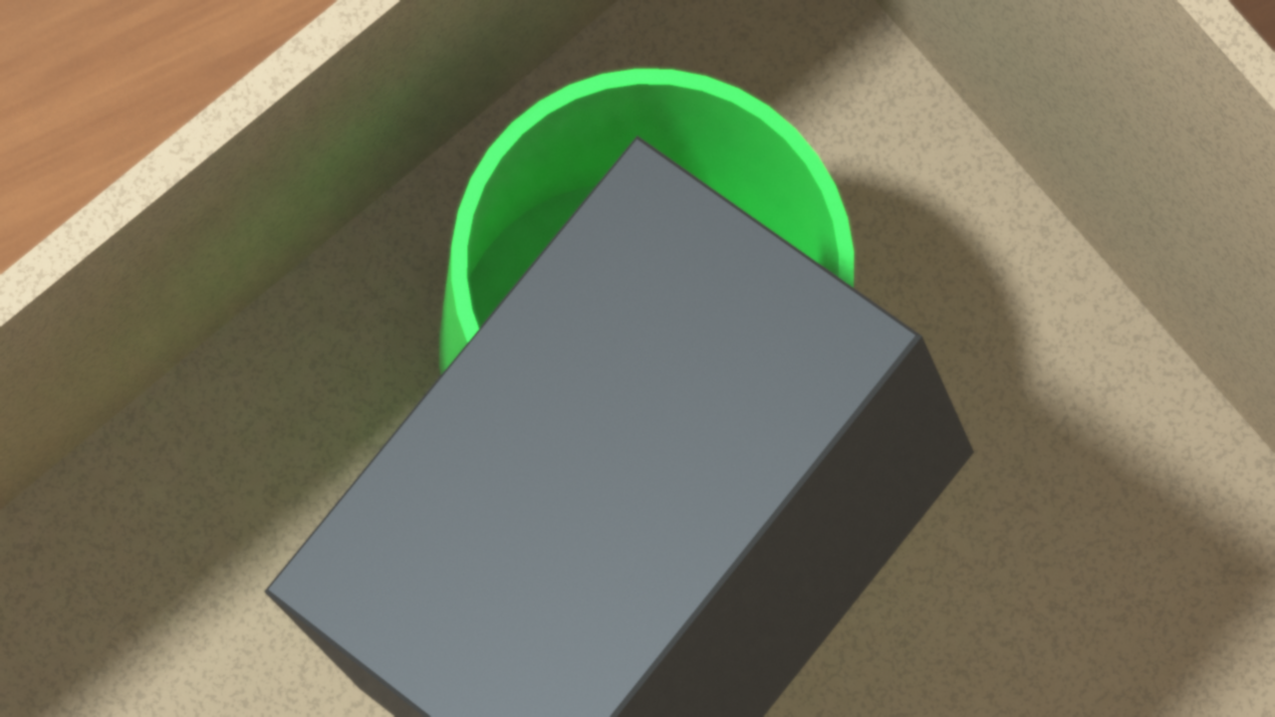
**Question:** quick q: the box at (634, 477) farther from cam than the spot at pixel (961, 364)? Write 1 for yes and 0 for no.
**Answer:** 0

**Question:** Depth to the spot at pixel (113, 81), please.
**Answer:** 102.8 cm.

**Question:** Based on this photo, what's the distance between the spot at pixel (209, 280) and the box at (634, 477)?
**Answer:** 15.2 cm.

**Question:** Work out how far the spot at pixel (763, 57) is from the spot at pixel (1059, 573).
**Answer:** 13.1 cm.

